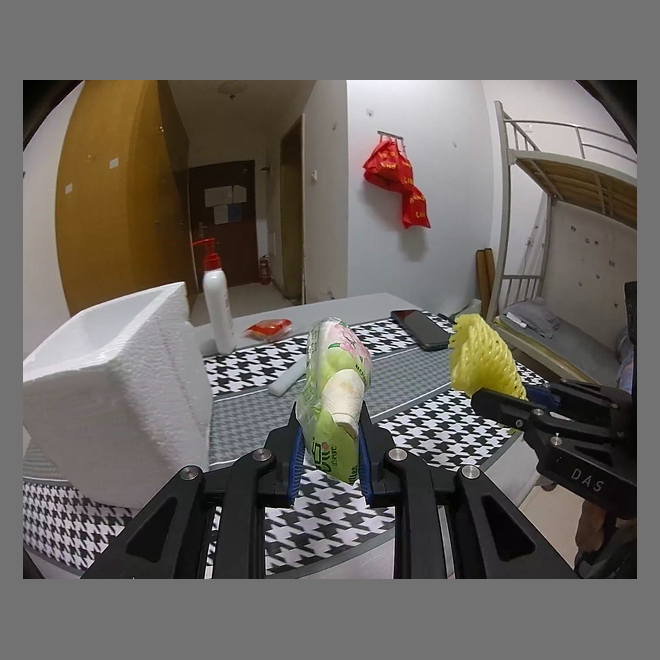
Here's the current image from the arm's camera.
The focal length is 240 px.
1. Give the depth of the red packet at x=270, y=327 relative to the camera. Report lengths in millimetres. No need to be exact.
445 mm.
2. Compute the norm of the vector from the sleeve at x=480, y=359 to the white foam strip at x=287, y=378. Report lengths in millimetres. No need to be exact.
258 mm.
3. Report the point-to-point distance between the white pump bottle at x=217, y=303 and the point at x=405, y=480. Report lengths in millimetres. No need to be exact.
374 mm.
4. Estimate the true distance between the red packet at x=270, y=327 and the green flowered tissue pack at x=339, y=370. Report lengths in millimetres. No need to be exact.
354 mm.
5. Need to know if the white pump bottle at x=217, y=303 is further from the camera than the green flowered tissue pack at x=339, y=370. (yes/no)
Yes.
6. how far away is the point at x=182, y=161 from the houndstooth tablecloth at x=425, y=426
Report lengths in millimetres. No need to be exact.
3692 mm.
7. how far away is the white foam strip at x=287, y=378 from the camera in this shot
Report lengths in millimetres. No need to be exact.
328 mm.
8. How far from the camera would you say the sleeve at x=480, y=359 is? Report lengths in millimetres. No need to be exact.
124 mm.
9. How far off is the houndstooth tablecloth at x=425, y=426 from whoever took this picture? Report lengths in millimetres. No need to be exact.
253 mm.
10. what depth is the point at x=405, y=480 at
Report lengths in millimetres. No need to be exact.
63 mm.
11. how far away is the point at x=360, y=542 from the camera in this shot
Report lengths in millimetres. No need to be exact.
137 mm.
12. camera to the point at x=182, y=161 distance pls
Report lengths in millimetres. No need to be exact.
2193 mm.
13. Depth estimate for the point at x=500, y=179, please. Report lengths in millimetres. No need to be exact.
1588 mm.
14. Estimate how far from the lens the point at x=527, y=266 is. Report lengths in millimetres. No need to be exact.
1631 mm.
